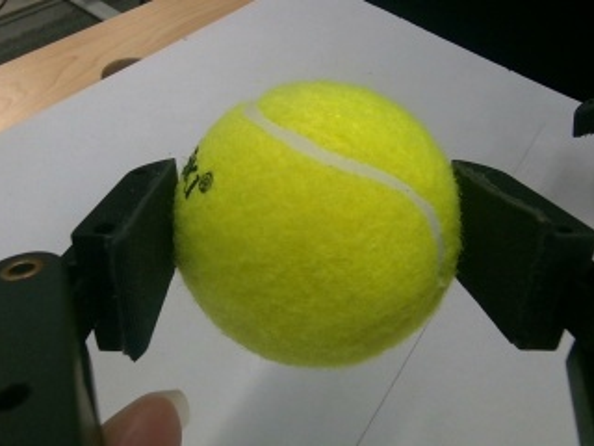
i need the depth for the surface at (593, 311)
7.4 cm
camera to the tennis ball located at (318, 223) distance pls
8.0 cm
What depth would a depth sensor at the camera report for the surface at (361, 287)?
8.2 cm
Determine whether the surface at (353, 246) is positioned at a distance of less than 20 cm from the camera. True or false?
True
I'd like the distance from the camera to the surface at (73, 88).
34.1 cm
Which lies at a shorter distance from the camera: the surface at (103, 173) or the surface at (271, 398)?
The surface at (271, 398)
